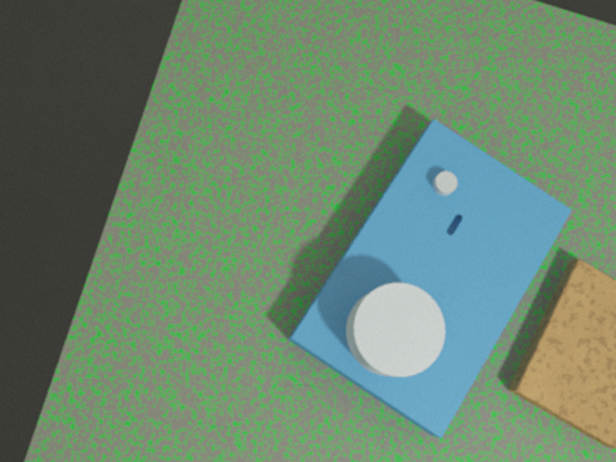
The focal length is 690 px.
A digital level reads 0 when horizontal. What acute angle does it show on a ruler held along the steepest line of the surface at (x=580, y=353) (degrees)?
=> 0
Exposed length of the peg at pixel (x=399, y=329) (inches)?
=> 1.1
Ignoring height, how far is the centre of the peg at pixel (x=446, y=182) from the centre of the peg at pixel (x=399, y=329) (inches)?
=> 3.9
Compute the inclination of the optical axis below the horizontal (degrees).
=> 77
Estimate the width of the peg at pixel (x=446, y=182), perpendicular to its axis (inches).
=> 0.5
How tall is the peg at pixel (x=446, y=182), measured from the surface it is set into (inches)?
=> 0.3
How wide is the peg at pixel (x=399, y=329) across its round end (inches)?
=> 2.0
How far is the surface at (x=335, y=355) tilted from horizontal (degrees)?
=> 1
